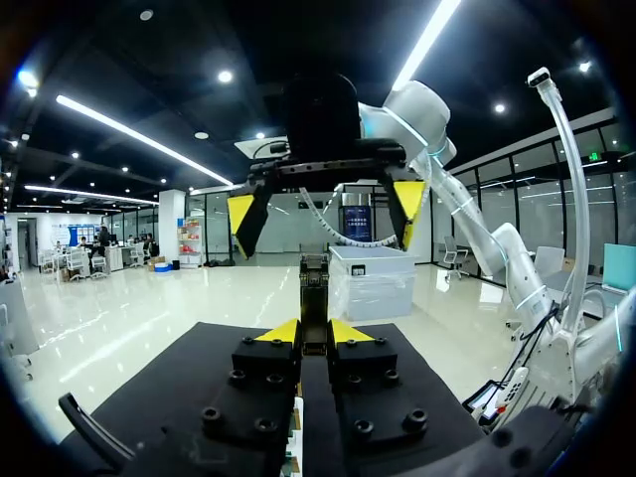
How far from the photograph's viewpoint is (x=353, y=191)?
5514mm

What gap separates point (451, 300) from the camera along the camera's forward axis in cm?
275.8

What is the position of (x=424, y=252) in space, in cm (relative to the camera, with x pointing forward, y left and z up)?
(519.2, -284.4, -29.6)

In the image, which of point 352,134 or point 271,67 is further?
point 271,67

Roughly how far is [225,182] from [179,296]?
326.6 cm

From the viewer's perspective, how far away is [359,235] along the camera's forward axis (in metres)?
5.146

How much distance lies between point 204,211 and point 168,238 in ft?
4.526

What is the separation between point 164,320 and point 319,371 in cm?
266.9

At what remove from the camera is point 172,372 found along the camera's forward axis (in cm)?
33.0

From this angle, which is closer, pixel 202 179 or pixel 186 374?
pixel 186 374

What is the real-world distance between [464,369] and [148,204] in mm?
8319

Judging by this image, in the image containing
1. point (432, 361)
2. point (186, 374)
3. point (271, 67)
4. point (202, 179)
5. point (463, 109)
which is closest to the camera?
point (186, 374)

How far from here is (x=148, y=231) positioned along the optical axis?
5.237 metres

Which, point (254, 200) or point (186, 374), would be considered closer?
point (254, 200)

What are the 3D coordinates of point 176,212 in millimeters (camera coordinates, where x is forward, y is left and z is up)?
(5115, 4274, 887)

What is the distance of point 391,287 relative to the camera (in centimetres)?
232.5

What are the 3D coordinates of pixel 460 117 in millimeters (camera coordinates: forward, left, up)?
(2288, -2195, 1944)

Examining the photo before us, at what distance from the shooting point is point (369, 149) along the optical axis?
168mm

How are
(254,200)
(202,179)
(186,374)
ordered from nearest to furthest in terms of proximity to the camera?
(254,200)
(186,374)
(202,179)

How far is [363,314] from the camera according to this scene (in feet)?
7.580

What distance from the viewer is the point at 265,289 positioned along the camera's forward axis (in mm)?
3681

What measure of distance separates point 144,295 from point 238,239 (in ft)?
13.698

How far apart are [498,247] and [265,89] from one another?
8.890 feet
